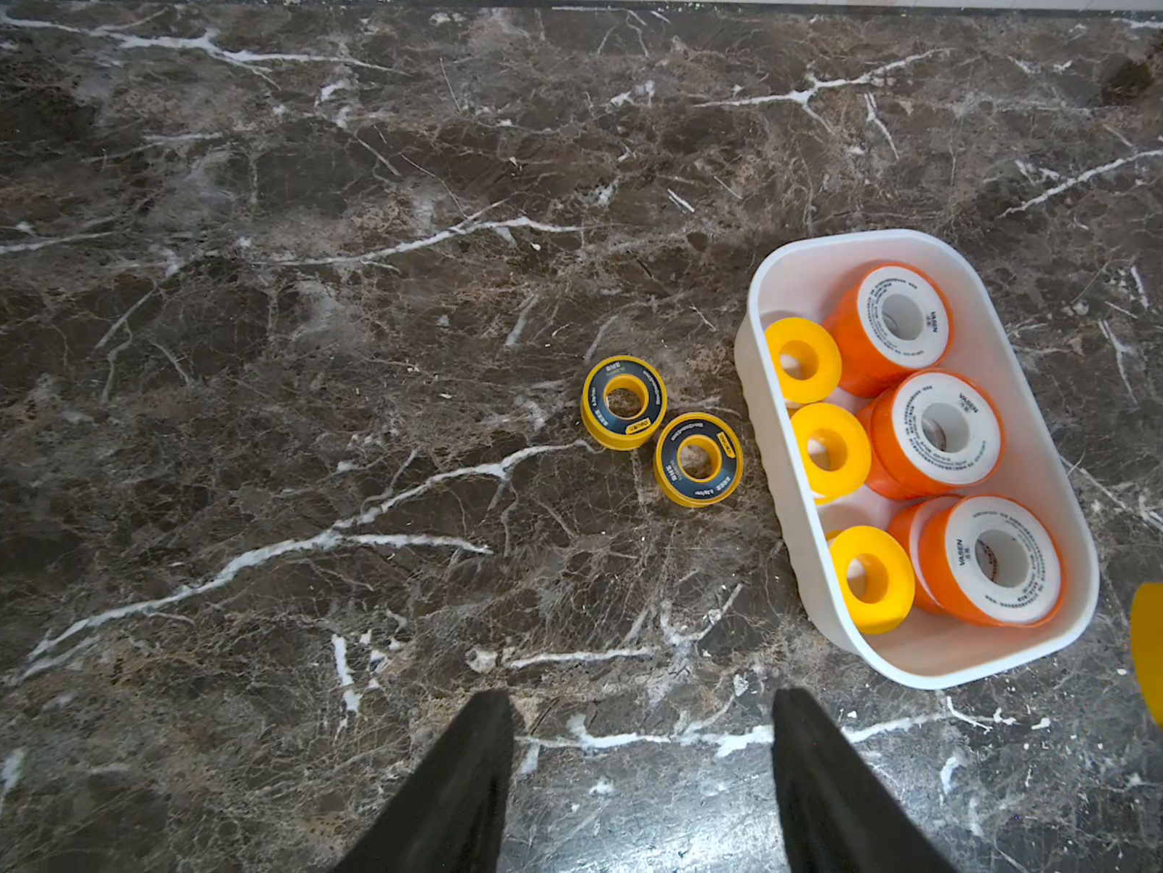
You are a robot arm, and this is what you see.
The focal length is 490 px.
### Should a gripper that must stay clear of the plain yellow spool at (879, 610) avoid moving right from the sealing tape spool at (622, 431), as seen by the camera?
yes

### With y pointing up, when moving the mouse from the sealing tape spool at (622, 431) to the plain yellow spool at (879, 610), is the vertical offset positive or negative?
negative

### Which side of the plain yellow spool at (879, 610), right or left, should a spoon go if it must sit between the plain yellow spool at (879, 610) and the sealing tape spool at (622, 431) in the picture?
left

